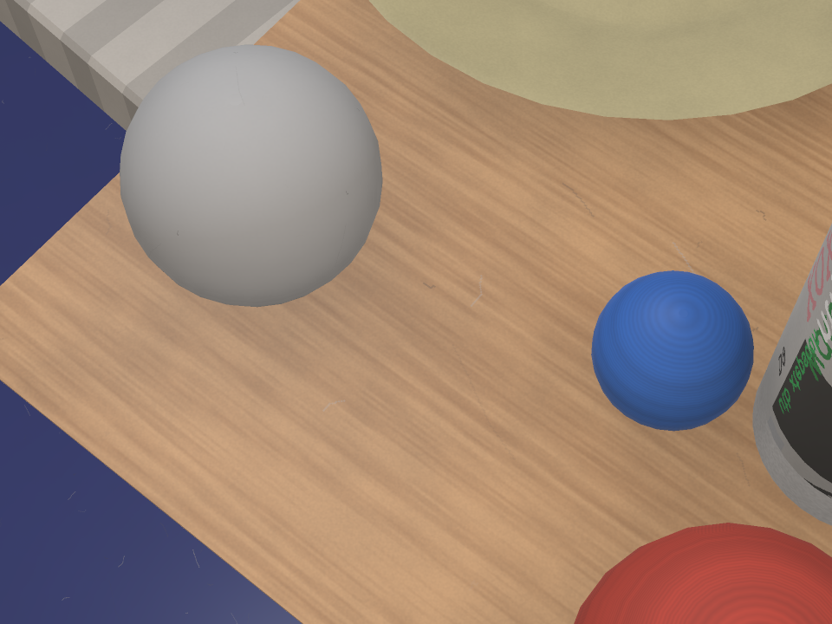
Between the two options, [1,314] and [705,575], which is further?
[1,314]

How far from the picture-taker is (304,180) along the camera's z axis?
1.127 feet

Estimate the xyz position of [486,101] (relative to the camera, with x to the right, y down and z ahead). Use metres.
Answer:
(0.021, -0.061, 0.423)

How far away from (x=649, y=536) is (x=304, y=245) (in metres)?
0.112

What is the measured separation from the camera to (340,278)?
397 mm

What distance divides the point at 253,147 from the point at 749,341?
0.128m

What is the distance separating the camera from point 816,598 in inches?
11.31

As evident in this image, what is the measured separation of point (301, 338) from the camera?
1.274 ft

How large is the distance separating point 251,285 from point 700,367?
0.360ft

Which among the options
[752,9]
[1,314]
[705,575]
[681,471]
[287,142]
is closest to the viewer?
[705,575]

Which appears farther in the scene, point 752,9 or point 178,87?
point 752,9

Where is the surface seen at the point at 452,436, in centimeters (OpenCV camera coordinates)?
(0.9, 3.2, 37.4)

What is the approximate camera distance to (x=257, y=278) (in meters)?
0.353

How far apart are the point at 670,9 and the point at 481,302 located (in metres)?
0.112

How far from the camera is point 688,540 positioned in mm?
303

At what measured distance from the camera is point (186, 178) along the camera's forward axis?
0.342 m

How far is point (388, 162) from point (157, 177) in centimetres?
8.7

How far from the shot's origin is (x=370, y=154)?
0.360m

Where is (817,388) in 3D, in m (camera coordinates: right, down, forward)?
(0.089, 0.017, 0.320)

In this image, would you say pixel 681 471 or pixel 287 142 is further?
pixel 681 471

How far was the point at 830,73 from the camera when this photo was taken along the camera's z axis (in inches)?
15.91

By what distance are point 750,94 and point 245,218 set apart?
0.494 feet

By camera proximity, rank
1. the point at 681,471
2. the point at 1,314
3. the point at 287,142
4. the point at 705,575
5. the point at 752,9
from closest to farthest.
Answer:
the point at 705,575 < the point at 287,142 < the point at 681,471 < the point at 1,314 < the point at 752,9
